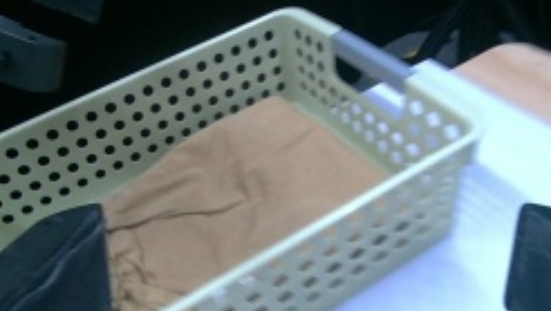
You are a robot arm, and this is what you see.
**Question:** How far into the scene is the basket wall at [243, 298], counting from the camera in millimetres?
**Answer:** The basket wall at [243, 298] sits 222 millimeters from the camera.

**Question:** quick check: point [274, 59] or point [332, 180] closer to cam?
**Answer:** Measured from the camera, the closer of point [274, 59] and point [332, 180] is point [332, 180].

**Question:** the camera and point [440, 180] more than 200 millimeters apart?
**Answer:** yes

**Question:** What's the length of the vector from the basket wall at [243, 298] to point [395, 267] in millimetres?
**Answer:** The Euclidean distance from the basket wall at [243, 298] to point [395, 267] measures 107 millimeters.

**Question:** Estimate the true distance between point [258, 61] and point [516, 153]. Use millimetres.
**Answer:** The estimated distance from point [516, 153] to point [258, 61] is 209 millimeters.

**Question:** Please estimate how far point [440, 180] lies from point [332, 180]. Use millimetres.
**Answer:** The vector from point [440, 180] to point [332, 180] has a length of 97 millimeters.

